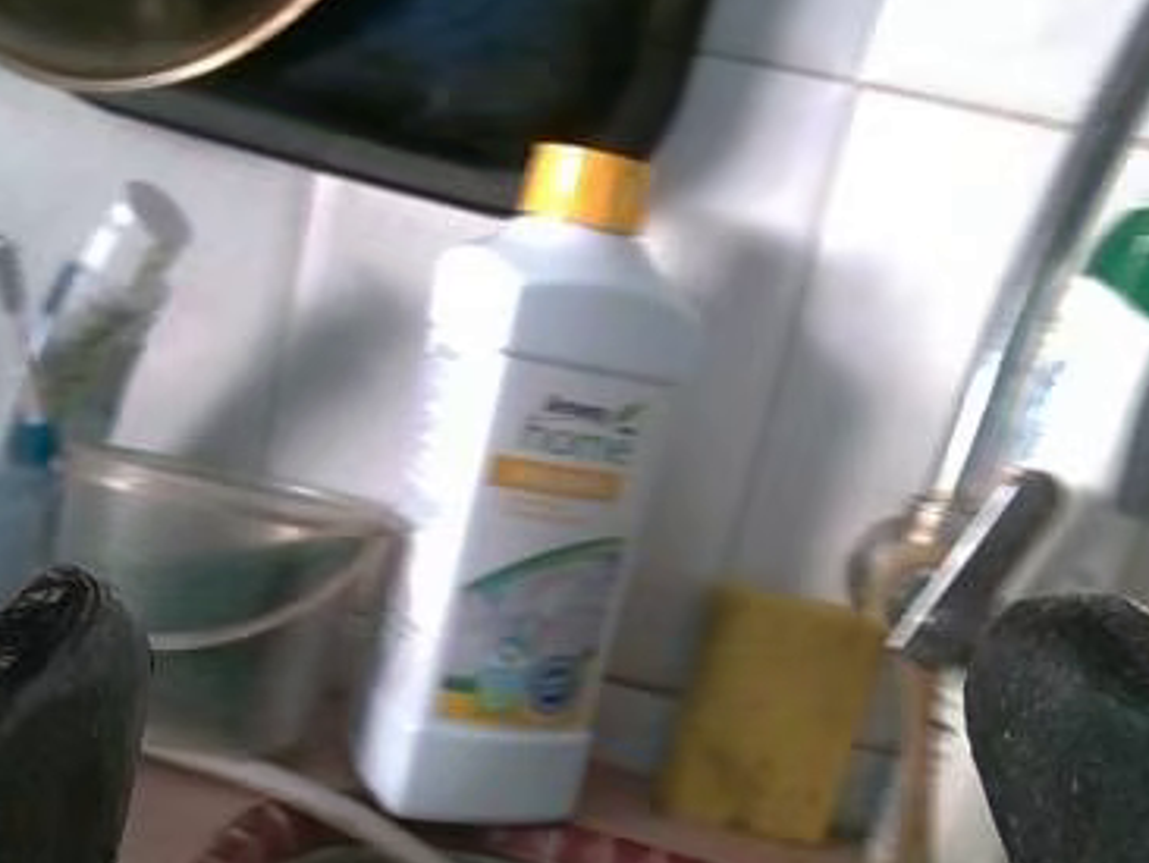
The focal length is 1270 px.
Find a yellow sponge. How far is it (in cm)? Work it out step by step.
Location: (780, 695)
Endpoints: (739, 826), (807, 601)
Size in pixels = √((807 - 739)² + (826 - 601)²) = 235 px
Real size ≈ 8.9 cm
Depth = focal length × real size / size in pixels = 1270 × 8.9 / 235 = 48.1 cm
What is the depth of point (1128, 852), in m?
0.079
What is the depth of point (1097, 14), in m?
0.429
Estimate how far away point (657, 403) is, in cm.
40.5
